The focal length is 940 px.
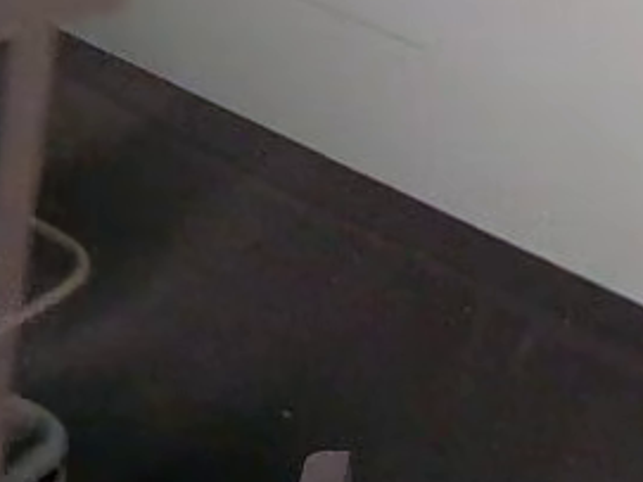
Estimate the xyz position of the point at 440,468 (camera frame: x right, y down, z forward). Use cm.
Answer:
(4.0, 7.6, 32.0)

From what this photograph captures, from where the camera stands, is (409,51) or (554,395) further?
(409,51)

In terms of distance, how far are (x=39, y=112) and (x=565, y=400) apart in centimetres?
24.4

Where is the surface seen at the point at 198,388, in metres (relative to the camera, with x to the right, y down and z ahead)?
(-0.039, 0.048, 0.326)

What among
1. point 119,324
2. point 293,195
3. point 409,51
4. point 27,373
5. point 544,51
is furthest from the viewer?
point 409,51

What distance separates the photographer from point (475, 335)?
0.374 m

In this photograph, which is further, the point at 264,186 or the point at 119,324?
the point at 264,186

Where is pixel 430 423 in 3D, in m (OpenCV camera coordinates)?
(0.039, 0.064, 0.334)

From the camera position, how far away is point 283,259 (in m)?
0.389

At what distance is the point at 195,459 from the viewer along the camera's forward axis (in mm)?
304

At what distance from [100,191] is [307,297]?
9.7 cm

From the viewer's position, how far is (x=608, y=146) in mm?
703

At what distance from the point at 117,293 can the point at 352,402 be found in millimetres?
93

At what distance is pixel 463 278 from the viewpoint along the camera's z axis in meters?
0.403

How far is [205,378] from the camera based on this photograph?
0.330 meters

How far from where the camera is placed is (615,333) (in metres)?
0.396

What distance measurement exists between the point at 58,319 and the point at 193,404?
57 mm

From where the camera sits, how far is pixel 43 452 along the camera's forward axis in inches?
10.42

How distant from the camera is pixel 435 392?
13.64 inches

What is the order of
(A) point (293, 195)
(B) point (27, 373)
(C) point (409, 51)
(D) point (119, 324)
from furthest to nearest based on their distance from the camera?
1. (C) point (409, 51)
2. (A) point (293, 195)
3. (D) point (119, 324)
4. (B) point (27, 373)

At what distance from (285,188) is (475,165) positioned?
0.365 meters

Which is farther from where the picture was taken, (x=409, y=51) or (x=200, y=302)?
(x=409, y=51)

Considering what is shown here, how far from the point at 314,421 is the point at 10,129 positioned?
175 millimetres
